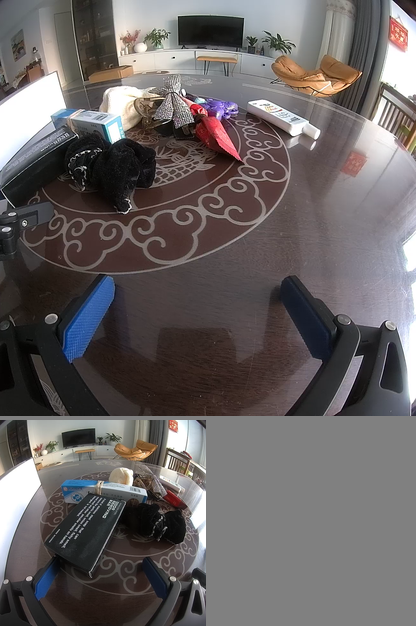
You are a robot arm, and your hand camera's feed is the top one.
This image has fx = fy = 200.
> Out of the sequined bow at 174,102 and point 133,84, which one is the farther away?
point 133,84
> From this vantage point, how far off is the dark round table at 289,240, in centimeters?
13.5 centimeters
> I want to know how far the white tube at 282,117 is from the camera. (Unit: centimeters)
23.9 centimeters
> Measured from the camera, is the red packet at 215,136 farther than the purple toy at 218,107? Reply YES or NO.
NO
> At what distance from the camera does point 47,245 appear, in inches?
4.7 inches
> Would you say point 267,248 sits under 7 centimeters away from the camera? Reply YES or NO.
NO
